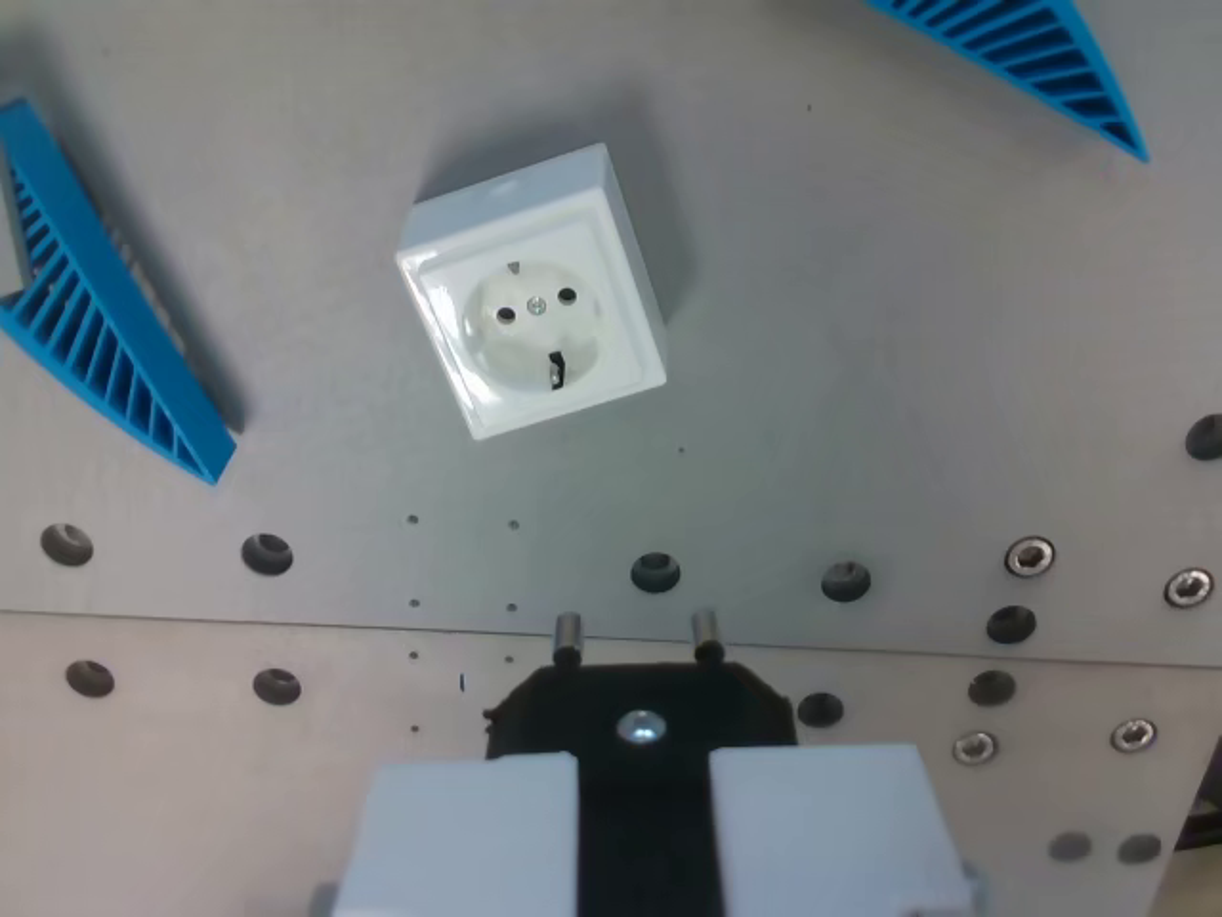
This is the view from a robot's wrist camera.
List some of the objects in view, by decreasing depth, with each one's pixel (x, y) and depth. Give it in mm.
- blue plastic bracket: [83, 316]; 345 mm
- white power socket: [531, 289]; 333 mm
- blue plastic bracket: [1043, 48]; 311 mm

